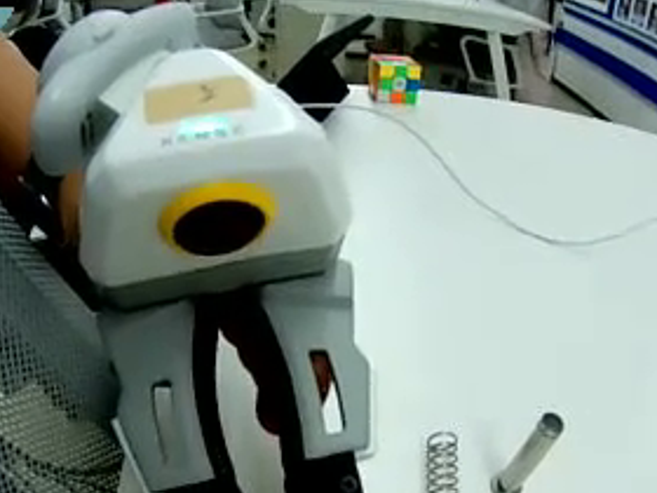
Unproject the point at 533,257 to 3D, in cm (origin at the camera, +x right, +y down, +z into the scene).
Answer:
(16.6, 0.2, 37.9)

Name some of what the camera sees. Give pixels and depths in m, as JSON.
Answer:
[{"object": "pin", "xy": [526, 454], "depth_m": 0.190}, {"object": "loose spring", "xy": [442, 482], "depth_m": 0.211}]

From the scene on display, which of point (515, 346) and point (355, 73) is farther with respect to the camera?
point (355, 73)

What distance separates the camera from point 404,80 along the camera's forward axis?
2.096 ft

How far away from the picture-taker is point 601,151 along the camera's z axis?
0.609 metres

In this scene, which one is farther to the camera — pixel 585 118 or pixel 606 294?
pixel 585 118

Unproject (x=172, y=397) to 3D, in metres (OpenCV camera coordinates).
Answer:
(-0.047, 0.044, 0.137)

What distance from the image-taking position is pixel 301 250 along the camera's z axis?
0.144 m

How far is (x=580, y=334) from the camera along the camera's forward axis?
12.20 inches

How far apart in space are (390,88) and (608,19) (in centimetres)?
348.4

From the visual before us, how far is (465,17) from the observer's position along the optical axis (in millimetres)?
1903

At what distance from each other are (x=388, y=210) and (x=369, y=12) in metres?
1.774

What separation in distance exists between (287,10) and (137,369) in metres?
2.427

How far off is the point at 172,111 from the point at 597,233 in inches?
16.80

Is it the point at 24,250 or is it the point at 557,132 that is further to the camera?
the point at 557,132

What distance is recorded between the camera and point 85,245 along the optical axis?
12.1cm

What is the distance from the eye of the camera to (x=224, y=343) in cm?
28.3

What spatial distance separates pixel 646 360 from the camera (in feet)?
0.964
